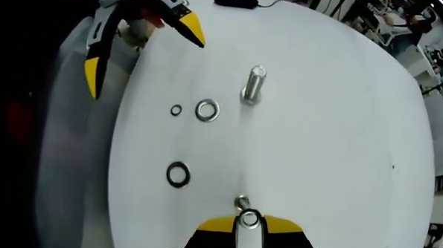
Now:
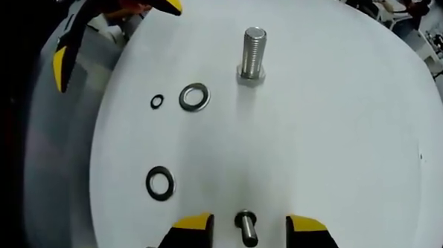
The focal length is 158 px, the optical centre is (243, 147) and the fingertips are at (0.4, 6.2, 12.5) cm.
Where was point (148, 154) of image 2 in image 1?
[169, 152]
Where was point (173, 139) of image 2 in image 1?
[189, 141]
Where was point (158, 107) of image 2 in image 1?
[177, 115]
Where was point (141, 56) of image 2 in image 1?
[160, 67]
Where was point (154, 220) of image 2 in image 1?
[170, 204]
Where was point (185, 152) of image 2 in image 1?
[198, 152]
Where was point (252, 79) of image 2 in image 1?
[252, 101]
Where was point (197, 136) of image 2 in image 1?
[209, 142]
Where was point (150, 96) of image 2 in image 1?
[170, 105]
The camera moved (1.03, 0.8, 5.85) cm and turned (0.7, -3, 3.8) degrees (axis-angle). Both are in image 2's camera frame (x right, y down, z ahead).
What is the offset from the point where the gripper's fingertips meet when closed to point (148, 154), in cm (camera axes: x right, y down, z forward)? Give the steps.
Same point in image 1: (169, 152)
Lens distortion: too large to triangulate
Depth: about 14.7 cm
Right of the camera: about -10.1 cm
Down from the camera: about 0.7 cm
Offset = (right, down, depth) - fingertips = (-10.1, 0.7, 14.7) - (0.4, 6.2, 12.5) = (-10.5, -5.5, 2.2) cm
Between the fingers? no
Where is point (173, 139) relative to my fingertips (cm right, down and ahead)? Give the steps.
Same point in image 1: (189, 141)
Lens distortion: too large to triangulate
Depth: about 15.1 cm
Right of the camera: about -7.2 cm
Down from the camera: about -0.9 cm
Offset = (right, down, depth) - fingertips = (-7.2, -0.9, 15.1) - (0.4, 6.2, 12.5) = (-7.6, -7.1, 2.6) cm
Between the fingers? no
